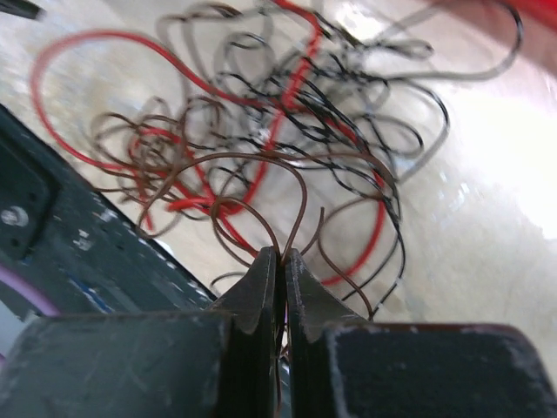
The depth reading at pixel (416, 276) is 16.1 cm.
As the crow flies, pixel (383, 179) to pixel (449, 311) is 6.9 cm.
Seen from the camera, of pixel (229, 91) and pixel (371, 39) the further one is pixel (229, 91).
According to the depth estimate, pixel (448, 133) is 14.5 cm from the camera.
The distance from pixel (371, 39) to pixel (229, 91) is 7.2 cm.
